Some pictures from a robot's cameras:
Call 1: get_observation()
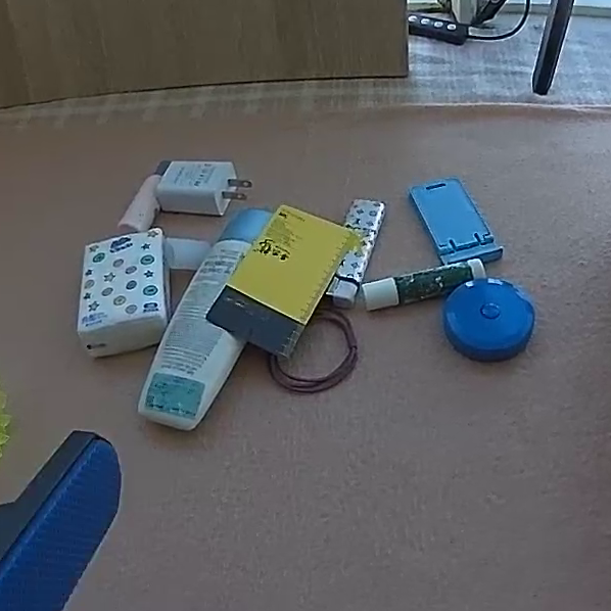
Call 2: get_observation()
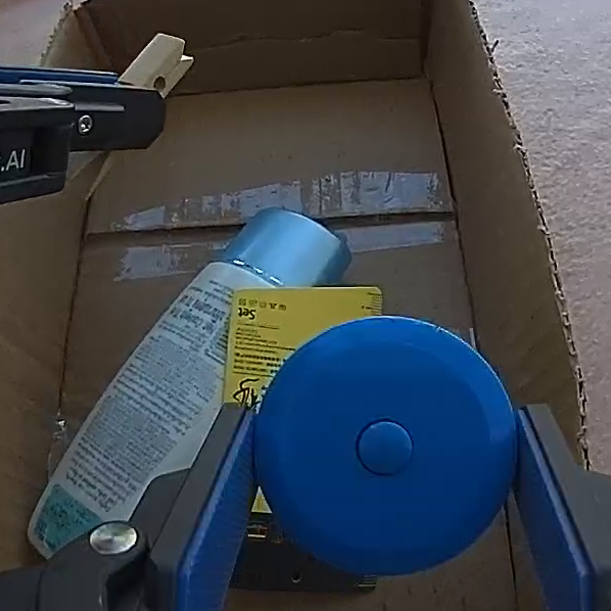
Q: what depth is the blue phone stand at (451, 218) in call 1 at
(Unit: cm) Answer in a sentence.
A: From the lens, the blue phone stand at (451, 218) in call 1 is about 39.7 centimeters away.
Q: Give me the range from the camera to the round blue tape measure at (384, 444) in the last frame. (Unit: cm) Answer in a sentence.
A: The distance between the camera and the round blue tape measure at (384, 444) in the last frame comes out to 10.3 centimeters.
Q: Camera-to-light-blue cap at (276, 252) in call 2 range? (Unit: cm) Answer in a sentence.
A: The picture puts the light-blue cap at (276, 252) in call 2 at a depth of 20.7 centimeters.
